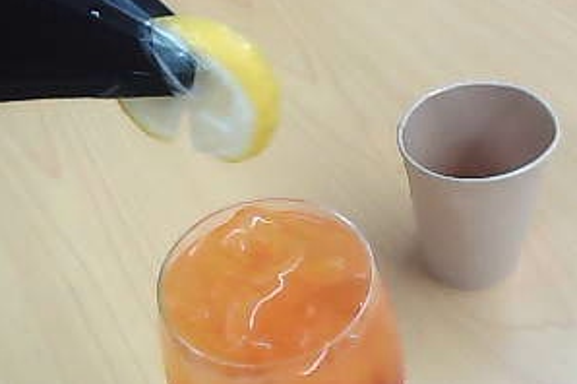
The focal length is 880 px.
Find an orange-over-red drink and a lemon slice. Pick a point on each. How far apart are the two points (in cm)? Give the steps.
Orange-over-red drink: at (281, 344), depth: about 24.3 cm
Lemon slice: at (231, 107), depth: about 22.8 cm
Difference across the image: about 6.4 cm
Depth difference = 24.3 - 22.8 = 1.5 cm
Distance = sqrt(difference across the image^2 + depth difference^2) = sqrt(6.4^2 + 1.5^2) = 6.6 cm
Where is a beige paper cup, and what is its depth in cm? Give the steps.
Position in the image: (475, 144)
Opposite edges: (430, 274), (495, 83)
Apparent size = sqrt((495 - 430)^2 + (274 - 83)^2) = 202 px
Real size: about 10.8 cm
Distance from the camera = focal length * real size / apparent size = 880 * 10.8 / 202 = 47.0 cm
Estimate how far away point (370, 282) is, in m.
0.250
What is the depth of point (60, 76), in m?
0.229
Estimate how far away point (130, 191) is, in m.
0.593
